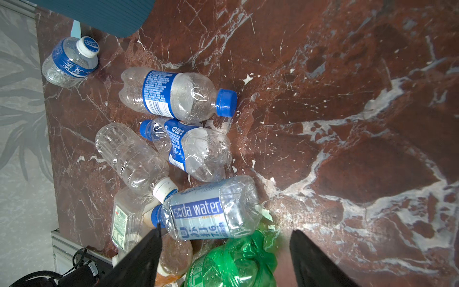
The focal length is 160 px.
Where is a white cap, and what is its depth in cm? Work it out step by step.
Position in the image: (86, 44)
Edge pixels: (81, 53), (94, 40)
Apparent size = √((94 - 81)² + (53 - 40)²) = 18 px
Real size ≈ 3.5 cm
Depth = focal length · real size / apparent size = 160 · 3.5 / 18 = 31.1 cm
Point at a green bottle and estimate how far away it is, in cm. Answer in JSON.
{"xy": [238, 264], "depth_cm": 16.6}
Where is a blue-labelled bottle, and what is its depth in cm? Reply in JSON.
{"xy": [182, 96], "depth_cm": 18.6}
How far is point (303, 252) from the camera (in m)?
0.08
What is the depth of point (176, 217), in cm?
20.2
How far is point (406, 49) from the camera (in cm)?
13.7
